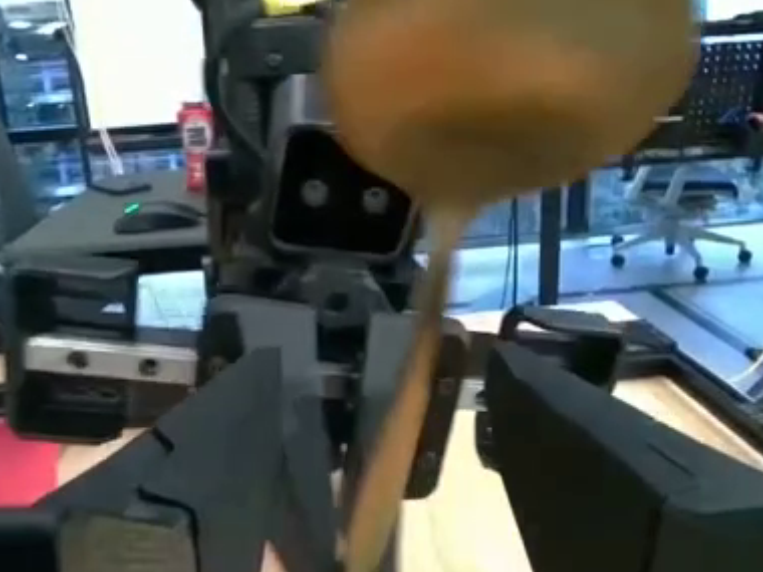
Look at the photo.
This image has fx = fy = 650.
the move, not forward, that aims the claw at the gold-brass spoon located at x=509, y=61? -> right by 15 millimeters, up by 50 millimeters
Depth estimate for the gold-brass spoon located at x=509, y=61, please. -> about 93 millimeters
